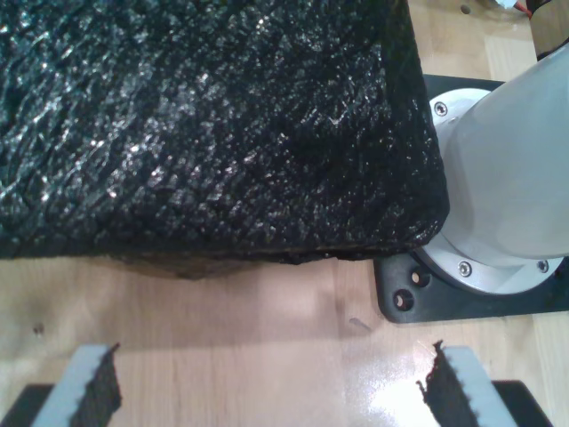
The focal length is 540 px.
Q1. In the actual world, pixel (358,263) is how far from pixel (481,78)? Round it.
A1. Going straight from pixel (358,263) to pixel (481,78) covers 15 cm.

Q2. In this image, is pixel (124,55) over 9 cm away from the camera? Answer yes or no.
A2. Yes.

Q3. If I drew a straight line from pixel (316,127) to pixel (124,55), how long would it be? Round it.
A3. A string stretched from pixel (316,127) to pixel (124,55) would measure 7 cm.

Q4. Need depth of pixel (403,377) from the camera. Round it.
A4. The camera's distance to pixel (403,377) comes out to 29 cm.

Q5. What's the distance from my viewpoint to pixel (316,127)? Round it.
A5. Pixel (316,127) appears at a camera distance of 19 cm.

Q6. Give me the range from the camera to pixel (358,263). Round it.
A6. Seen from the camera, pixel (358,263) lies at a depth of 29 cm.

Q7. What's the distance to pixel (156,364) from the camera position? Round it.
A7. The camera is separated from pixel (156,364) by 25 cm.

